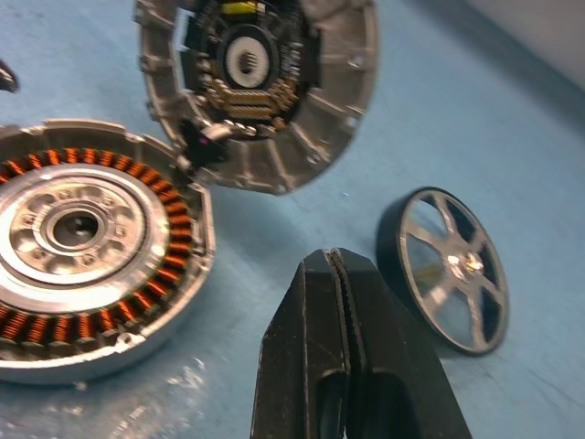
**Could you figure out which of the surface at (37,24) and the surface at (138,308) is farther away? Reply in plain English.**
Comparing how far the surface at (37,24) and the surface at (138,308) are from the camera, the farther is the surface at (37,24).

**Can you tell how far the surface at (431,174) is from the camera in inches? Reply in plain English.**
Seen from the camera, the surface at (431,174) lies at a depth of 9.9 inches.

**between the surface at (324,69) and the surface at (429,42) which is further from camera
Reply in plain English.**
Of the pair the surface at (324,69) and the surface at (429,42), the one farther out is the surface at (429,42).

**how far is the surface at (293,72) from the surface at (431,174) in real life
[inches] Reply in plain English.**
Measured in 3D, the distance from the surface at (431,174) to the surface at (293,72) is 6.5 inches.

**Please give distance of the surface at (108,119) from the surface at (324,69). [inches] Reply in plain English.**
Between the surface at (108,119) and the surface at (324,69), the distance is 5.1 inches.

